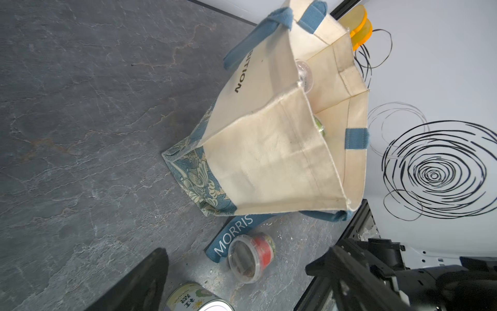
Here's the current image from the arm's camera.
by how far is the strap at 282,15 above or below the gripper axis in the wrist cam image
(a) down by 127 mm
(b) up by 127 mm
Answer: (b) up by 127 mm
what's the in-plane offset to the tin can at 190,298 from the tool tip's line
(a) left by 72 mm, down by 164 mm
(b) left by 72 mm, up by 164 mm
(c) right by 72 mm, down by 164 mm
(d) right by 72 mm, up by 164 mm
Answer: (a) left by 72 mm, down by 164 mm
Give me the fingertip distance to the canvas bag at 256,161.
(a) 62 mm
(b) 109 mm
(c) 36 mm
Answer: (b) 109 mm
If the gripper were to line up with the strap at 282,15, would it shift left or right?
(a) left
(b) right
Answer: (b) right
Determine the axial distance between the fingertips and the tin can at 190,298.
(a) 60 mm
(b) 34 mm
Answer: (a) 60 mm
